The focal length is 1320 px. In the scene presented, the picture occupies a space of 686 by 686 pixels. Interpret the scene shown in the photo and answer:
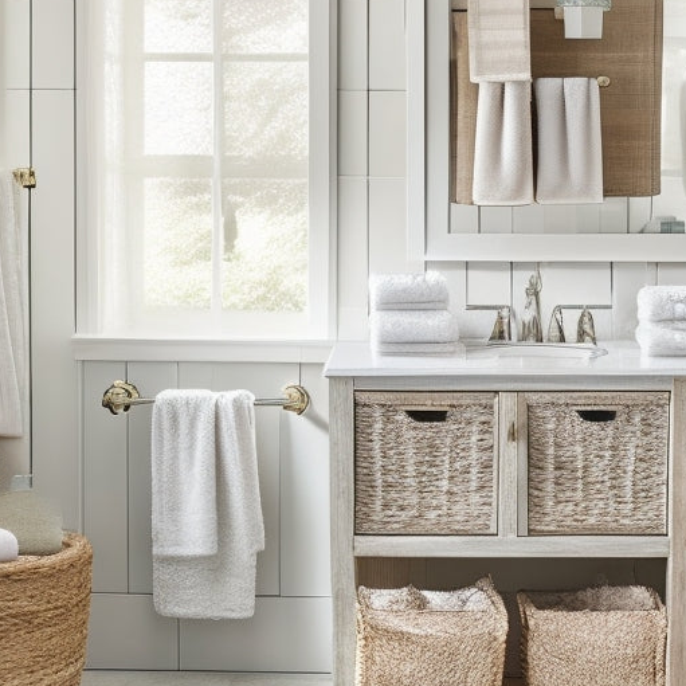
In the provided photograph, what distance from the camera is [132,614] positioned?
3.09 meters

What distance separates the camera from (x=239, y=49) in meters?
3.06

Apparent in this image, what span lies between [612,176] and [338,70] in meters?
0.66

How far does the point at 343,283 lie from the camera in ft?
9.89

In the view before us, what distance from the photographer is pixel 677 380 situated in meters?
2.48

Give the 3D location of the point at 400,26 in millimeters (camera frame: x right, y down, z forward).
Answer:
(130, -711, 2955)

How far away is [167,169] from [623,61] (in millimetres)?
1072

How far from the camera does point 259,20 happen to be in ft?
10.0

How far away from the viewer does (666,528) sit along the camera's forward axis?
251 cm

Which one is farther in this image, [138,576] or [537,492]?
[138,576]

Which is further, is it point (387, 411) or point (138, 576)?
point (138, 576)

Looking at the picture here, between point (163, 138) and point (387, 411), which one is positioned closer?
point (387, 411)

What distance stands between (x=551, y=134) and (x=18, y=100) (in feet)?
3.99

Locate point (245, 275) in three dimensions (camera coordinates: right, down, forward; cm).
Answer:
(-23, -16, 312)

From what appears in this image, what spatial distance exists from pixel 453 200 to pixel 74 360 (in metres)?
0.95

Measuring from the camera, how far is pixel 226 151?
3.08 meters

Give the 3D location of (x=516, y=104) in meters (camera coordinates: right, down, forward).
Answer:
(0.37, -0.51, 2.82)

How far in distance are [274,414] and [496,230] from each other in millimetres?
661

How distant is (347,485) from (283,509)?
1.89 feet

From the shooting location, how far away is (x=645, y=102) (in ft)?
9.38

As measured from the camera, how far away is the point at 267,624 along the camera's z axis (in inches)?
121
